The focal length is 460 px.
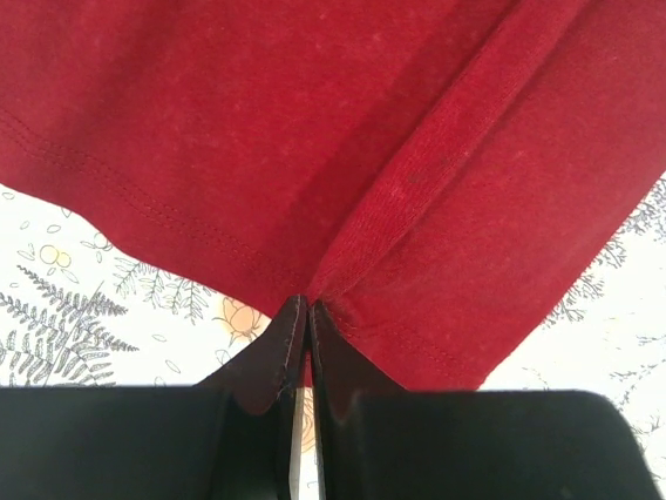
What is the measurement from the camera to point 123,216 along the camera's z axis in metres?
0.177

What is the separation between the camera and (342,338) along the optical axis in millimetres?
106

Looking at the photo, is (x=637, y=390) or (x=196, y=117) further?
(x=637, y=390)

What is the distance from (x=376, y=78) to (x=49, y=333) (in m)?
0.175

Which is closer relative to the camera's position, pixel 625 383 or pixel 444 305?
pixel 444 305

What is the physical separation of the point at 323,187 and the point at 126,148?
7.6 centimetres

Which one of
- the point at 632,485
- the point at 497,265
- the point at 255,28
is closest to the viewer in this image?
the point at 632,485

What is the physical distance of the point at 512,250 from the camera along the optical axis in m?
0.177

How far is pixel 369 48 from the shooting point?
0.521ft

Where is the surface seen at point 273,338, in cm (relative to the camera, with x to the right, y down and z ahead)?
(-1.4, 2.0, 10.4)

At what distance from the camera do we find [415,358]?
19.1 centimetres

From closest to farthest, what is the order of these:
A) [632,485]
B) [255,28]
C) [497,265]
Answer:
[632,485]
[255,28]
[497,265]

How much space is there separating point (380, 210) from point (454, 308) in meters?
0.054

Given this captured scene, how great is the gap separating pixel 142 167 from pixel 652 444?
0.253 m

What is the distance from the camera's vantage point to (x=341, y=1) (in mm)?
154

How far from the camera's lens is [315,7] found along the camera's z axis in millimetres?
155

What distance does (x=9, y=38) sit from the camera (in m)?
0.156

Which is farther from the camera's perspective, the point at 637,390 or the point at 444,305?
the point at 637,390

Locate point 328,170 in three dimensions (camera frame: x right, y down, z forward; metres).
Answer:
(-0.002, -0.030, 0.173)

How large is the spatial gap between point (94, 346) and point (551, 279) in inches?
7.70

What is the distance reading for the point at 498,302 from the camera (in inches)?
7.32

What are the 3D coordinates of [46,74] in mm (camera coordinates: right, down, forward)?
(-103, -63, 159)

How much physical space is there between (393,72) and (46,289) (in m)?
0.167
